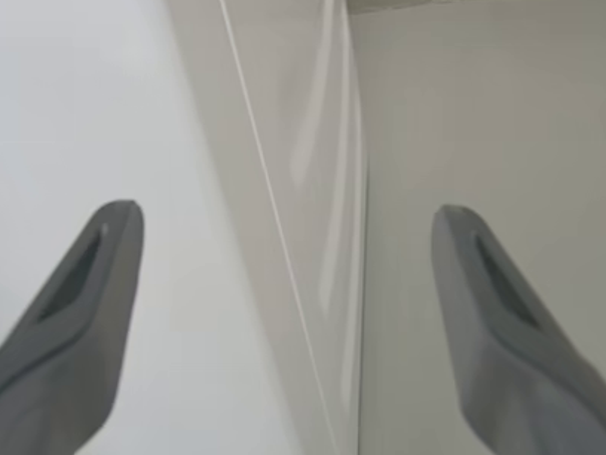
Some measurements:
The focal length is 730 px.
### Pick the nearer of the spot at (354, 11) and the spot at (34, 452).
spot at (34, 452)

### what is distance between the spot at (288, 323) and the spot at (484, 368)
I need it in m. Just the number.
0.221

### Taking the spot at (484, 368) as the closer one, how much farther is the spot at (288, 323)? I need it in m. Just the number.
0.218

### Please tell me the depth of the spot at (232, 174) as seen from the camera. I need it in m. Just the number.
0.234

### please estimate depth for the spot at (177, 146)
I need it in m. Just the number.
0.209

